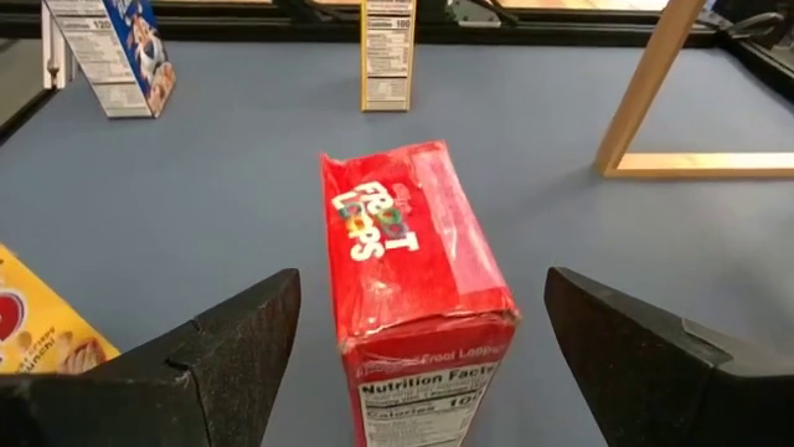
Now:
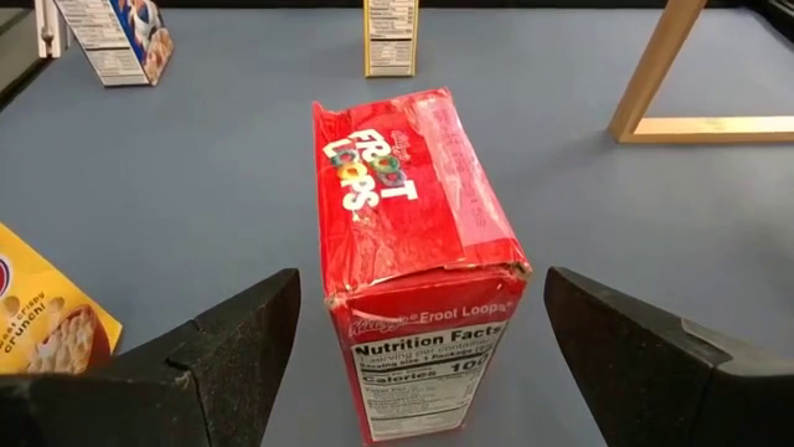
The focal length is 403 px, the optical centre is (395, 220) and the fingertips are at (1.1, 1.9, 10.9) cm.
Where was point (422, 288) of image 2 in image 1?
[423, 333]
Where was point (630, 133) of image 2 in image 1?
[614, 168]
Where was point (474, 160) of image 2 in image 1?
[469, 213]
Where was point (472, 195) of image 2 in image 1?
[467, 246]
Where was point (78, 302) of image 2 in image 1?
[85, 335]
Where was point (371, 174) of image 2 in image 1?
[376, 226]
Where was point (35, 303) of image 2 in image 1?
[46, 338]
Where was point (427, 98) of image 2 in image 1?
[425, 151]
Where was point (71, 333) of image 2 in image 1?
[77, 366]
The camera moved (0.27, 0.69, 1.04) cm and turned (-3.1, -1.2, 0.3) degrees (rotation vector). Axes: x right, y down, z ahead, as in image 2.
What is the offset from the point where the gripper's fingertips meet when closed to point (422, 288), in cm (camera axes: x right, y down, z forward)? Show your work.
Match in image 1: (423, 333)
Lens distortion: small
With the camera's turn undone = (423, 333) rotated by (3.1, 1.2, -0.3) degrees = (432, 310)
Shift in y = 310 - 288 = 22 px
Pixels from centre = 310 - 220 = 90 px
Depth = (focal length * move down - pixels from centre * move ahead) / shift = (403 * 0.69 - 90 * 1.04) / 22 = (278.07 - 93.6) / 22 = 184.47 / 22 = 8.4 cm
Right of the camera = (x - centre x) * depth / focal length = (422 - 395) * 8.4 / 403 = 0.6 cm
Down from the camera = (y - centre y) * depth / focal length = (288 - 220) * 8.4 / 403 = 1.4 cm
Offset = (right, down, depth) - fingertips = (0.6, 1.4, 8.4) - (1.1, 1.9, 10.9) = (-0.5, -0.5, -2.5) cm
Between the fingers? maybe
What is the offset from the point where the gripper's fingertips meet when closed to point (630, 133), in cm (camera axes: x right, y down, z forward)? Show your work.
Match in image 1: (614, 168)
Lens distortion: small, but the point shifts too little to triangulate reliably
Depth by eye ~ 29.8 cm
Right of the camera ~ 17.7 cm
Down from the camera ~ -6.5 cm
Offset = (right, down, depth) - fingertips = (17.7, -6.5, 29.8) - (1.1, 1.9, 10.9) = (16.6, -8.4, 18.9) cm
Between the fingers? no
